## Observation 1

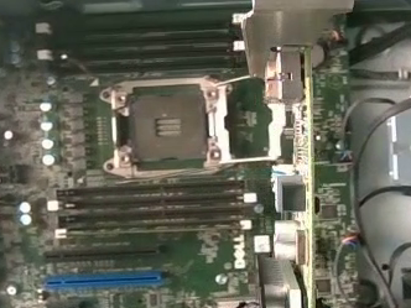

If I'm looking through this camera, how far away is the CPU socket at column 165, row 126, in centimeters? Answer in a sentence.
Its depth is about 38.7 centimeters.

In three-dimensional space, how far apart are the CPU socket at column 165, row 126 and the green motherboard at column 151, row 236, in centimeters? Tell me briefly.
roughly 8.6 centimeters

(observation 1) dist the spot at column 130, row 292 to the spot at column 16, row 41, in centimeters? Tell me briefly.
Approximately 21.5 centimeters.

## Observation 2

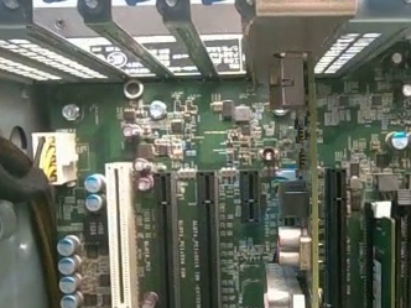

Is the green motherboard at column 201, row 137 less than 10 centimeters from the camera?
No

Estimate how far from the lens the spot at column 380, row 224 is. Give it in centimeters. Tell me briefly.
About 21.1 centimeters from the camera.

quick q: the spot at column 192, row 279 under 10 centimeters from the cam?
No

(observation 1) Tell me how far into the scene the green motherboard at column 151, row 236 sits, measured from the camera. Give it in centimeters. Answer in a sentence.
I'd estimate 38.4 centimeters.

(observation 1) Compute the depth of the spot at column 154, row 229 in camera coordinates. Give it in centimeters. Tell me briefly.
Close to 38.3 centimeters.

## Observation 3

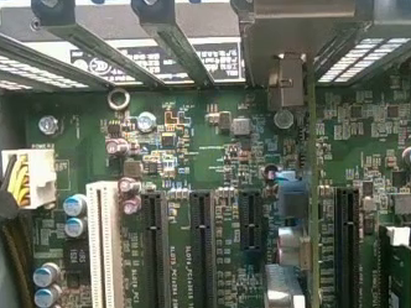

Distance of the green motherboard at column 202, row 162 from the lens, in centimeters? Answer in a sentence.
I'd say 21.1 centimeters.

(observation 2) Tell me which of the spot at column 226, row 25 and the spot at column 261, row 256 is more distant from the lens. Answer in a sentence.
The spot at column 261, row 256 is farther.

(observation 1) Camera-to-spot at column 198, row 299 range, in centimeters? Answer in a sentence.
The depth is 38.0 centimeters.

